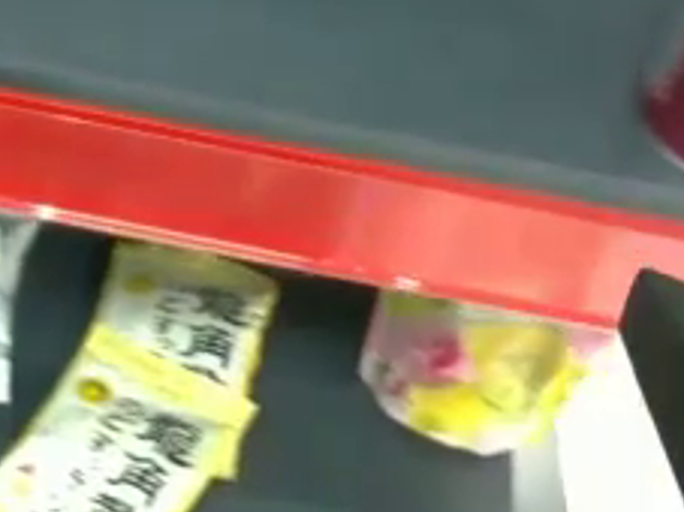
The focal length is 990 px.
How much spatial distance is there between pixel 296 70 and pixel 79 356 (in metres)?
0.440

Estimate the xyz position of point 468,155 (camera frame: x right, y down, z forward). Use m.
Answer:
(0.037, -0.030, 0.318)

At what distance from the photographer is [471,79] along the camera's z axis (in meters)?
0.347

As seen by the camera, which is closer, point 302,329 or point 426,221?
point 426,221

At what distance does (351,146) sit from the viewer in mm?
313

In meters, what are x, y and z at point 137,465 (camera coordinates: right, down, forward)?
(-0.140, 0.144, 0.663)

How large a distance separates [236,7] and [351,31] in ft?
0.131

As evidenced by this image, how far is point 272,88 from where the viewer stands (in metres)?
0.321

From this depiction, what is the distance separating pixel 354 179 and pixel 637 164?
8.9 centimetres

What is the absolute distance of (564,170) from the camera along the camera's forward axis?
32.2cm

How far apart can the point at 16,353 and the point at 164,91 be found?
18.22 inches

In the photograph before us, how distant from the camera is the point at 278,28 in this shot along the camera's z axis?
1.134ft

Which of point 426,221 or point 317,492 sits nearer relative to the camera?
point 426,221

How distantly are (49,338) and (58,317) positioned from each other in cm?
2.0

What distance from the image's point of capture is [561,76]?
36.0 cm

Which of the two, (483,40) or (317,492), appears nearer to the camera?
(483,40)

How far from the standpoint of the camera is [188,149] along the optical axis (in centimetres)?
30.8

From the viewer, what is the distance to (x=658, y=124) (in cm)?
34.3

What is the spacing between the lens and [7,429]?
0.673 m

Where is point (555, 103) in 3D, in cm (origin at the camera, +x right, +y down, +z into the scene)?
(6.8, -4.9, 34.7)

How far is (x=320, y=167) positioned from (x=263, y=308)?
475 millimetres
